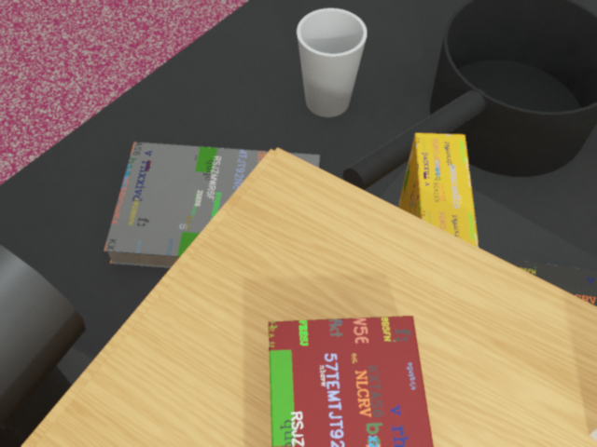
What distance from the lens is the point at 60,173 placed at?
67.4cm

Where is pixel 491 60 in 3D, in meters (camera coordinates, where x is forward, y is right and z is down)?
(0.760, 0.217, -0.184)

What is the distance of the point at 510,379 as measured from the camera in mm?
343

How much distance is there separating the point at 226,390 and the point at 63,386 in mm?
188

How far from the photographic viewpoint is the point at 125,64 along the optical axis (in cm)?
202.0

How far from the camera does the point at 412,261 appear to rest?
0.380 meters

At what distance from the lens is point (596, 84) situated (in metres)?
0.688

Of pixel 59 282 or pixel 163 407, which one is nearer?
pixel 163 407

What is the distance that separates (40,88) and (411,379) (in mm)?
1895

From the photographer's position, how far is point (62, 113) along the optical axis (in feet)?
6.280

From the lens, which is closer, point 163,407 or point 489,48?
point 163,407

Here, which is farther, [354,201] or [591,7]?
[591,7]

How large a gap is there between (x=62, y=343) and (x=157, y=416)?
0.097m

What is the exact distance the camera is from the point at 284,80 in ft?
2.449

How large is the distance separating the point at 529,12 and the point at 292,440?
56.9 cm

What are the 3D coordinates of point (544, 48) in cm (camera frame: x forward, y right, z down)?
(73.1, 26.6, -18.9)

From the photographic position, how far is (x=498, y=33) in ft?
2.395
